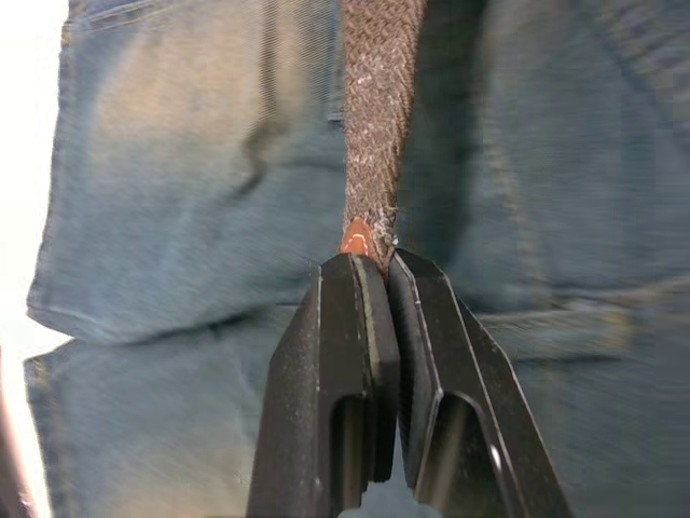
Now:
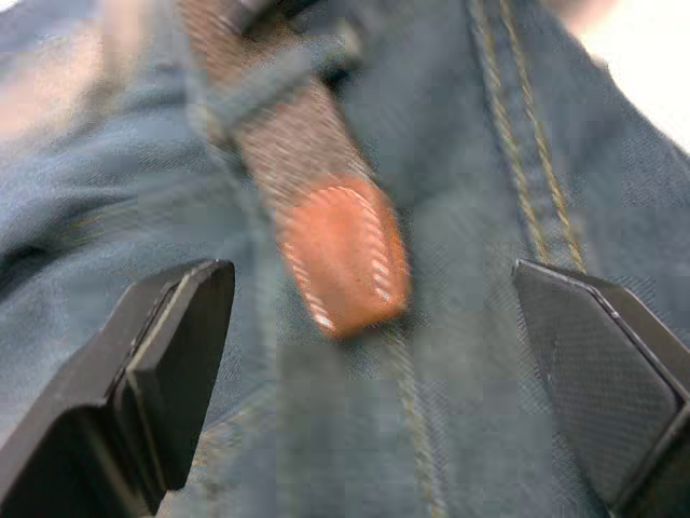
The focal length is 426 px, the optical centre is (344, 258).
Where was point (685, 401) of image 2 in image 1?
on the gripper
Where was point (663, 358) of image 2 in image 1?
on the gripper
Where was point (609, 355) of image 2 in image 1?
on the gripper
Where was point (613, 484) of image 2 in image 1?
on the gripper
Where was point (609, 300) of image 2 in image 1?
on the gripper
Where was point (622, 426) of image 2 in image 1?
on the gripper
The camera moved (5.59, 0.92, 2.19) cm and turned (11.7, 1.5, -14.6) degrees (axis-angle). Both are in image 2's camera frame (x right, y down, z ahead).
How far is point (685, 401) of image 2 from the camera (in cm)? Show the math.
Same point in image 1: it moves with the camera, so can't triangulate
Depth ≈ 5.5 cm
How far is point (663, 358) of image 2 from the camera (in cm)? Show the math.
Same point in image 1: it moves with the camera, so can't triangulate
Depth ≈ 6.0 cm
